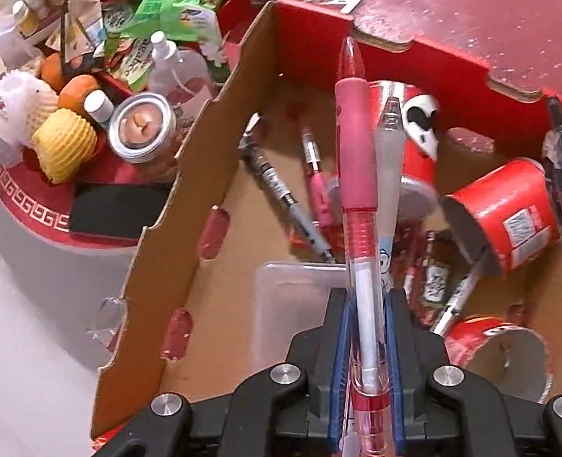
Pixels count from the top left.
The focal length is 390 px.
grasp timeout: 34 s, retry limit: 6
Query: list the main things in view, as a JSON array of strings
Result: ["pens", "cardboard box", "red cylindrical containers", "clear plastic container", "clear bottle", "jar", "yellow ribbed round object", "black gripper"]
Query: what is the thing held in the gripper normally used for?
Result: writing or drawing
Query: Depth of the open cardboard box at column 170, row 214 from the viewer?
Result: Approximately 20.8 cm
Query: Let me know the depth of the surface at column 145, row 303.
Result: Approximately 20.7 cm
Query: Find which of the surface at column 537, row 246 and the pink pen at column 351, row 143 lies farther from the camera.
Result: The surface at column 537, row 246
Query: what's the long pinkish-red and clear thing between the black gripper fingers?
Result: It's a pen.
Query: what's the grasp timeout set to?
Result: The grasp timeout is 34 s.
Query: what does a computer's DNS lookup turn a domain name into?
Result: an IP address
